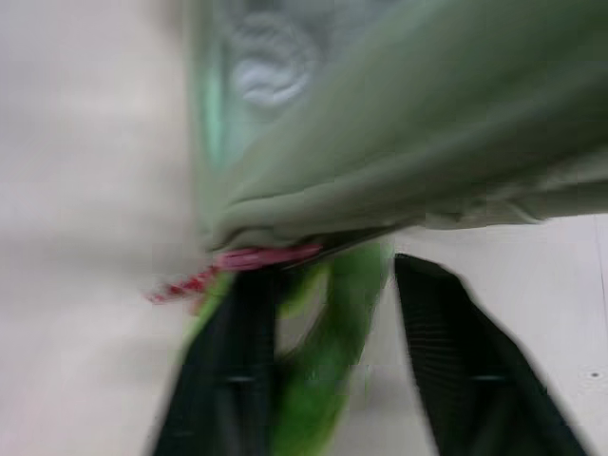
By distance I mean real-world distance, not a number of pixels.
### Distance, the spot at <289, 419> to the spot at <133, 157>?
3.6 inches

### Tell me how far into the scene the spot at <336, 309> sits, measured from the camera.
3.8 inches

### How much distance separates the camera from the spot at <422, 271>?
3.1 inches

### From where this photo was taken, how far away is the spot at <289, 419>?
3.3 inches

### Could you tell me how far apart the spot at <336, 309> and the spot at <256, 201> really are?
1.5 inches

### How far from the camera would you say the spot at <133, 157> is?
4.8 inches

### Estimate how far from the lens the spot at <128, 15> is.
5.0 inches

### How far apart are the spot at <283, 408> and the spot at <128, 15> in real space, point to point?
5.2 inches

